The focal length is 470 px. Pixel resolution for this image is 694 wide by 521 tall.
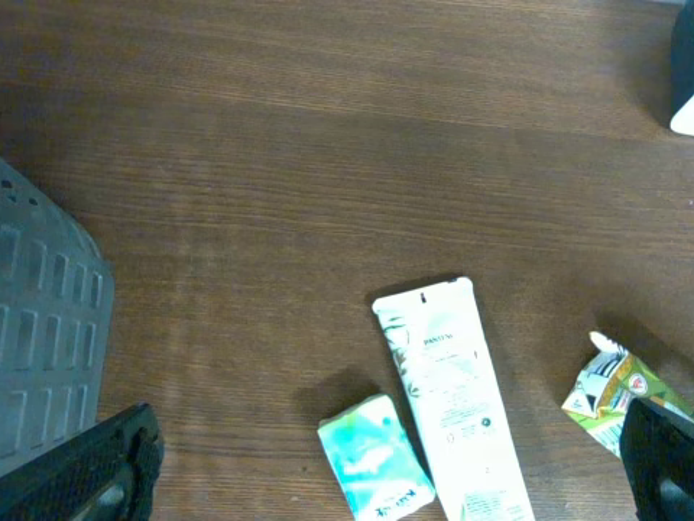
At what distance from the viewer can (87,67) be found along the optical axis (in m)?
0.400

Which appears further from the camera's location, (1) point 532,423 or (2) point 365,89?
(2) point 365,89

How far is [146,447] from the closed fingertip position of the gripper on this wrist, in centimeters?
4.8

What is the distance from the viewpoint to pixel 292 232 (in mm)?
368

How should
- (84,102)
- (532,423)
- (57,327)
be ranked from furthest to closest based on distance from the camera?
1. (84,102)
2. (532,423)
3. (57,327)

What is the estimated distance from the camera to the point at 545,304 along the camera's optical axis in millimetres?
353

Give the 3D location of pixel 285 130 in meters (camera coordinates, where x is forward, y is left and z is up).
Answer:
(0.387, 0.049, 0.105)

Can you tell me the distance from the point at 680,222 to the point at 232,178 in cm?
37.2

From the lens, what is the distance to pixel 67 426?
0.947 feet

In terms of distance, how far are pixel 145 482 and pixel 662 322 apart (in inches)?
15.24

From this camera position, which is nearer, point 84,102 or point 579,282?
point 579,282

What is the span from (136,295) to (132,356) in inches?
1.71

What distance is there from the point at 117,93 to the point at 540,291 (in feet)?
1.221

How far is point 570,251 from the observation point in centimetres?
36.3

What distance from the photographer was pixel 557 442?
1.082ft

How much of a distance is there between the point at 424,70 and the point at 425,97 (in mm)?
27

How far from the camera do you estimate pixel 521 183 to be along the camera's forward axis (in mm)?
377

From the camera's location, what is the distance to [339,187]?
0.376 metres

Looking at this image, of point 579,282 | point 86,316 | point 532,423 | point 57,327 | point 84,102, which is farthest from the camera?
point 84,102

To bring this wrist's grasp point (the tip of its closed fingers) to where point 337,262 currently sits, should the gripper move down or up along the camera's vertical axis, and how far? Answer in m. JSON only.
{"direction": "up", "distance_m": 0.032}

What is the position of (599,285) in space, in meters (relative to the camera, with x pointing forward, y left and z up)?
(0.356, -0.202, -0.020)

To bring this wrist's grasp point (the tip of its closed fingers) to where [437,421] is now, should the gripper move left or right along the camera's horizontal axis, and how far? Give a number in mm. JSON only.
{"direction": "right", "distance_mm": 52}

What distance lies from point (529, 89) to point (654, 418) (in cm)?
37.9

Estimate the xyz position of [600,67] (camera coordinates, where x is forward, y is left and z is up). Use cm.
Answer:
(40.2, -23.0, 17.6)

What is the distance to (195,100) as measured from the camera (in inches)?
15.50

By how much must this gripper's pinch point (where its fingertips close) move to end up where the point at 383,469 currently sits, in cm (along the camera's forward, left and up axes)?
(20.6, -1.5, -10.1)

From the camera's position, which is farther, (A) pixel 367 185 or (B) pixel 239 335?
(A) pixel 367 185
